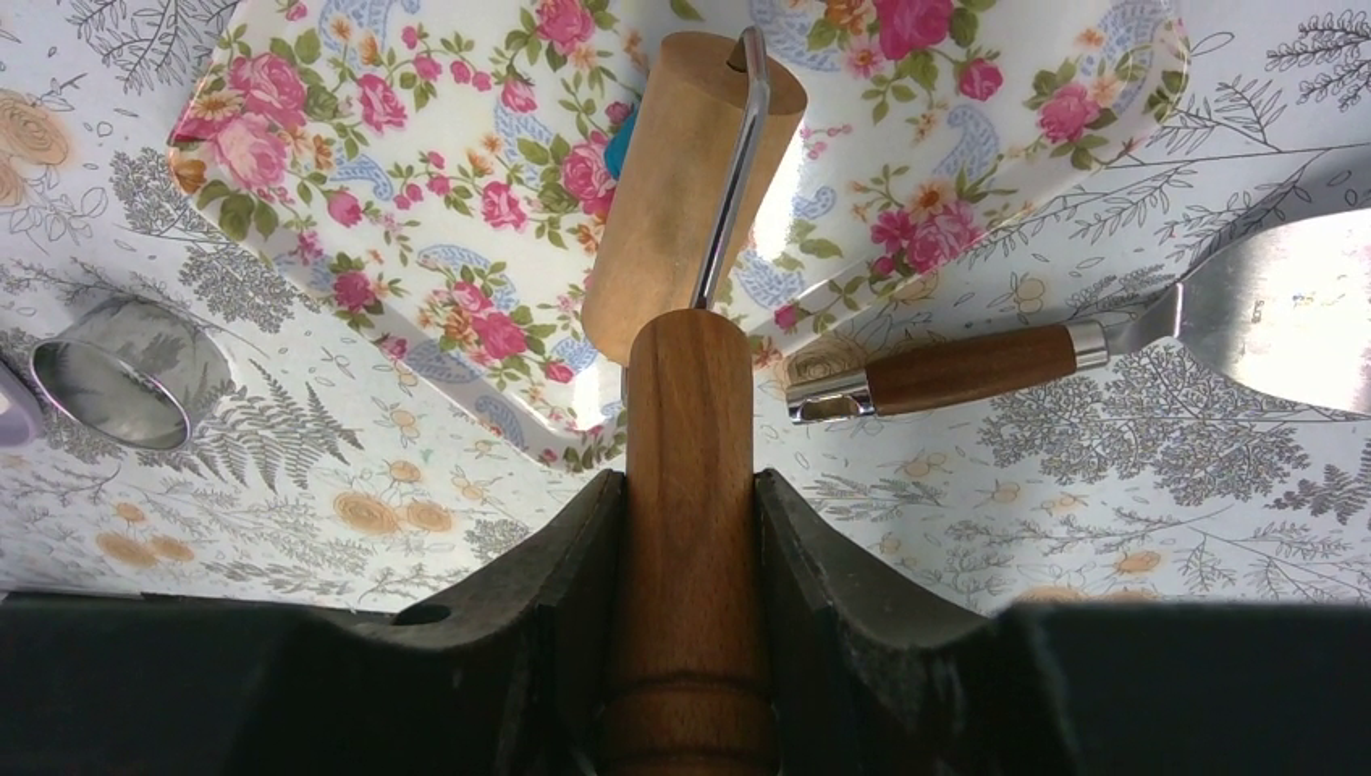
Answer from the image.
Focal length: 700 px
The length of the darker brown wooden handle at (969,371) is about 76 mm.
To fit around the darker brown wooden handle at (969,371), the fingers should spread 23 mm.
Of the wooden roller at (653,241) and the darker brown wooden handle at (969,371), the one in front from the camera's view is the wooden roller.
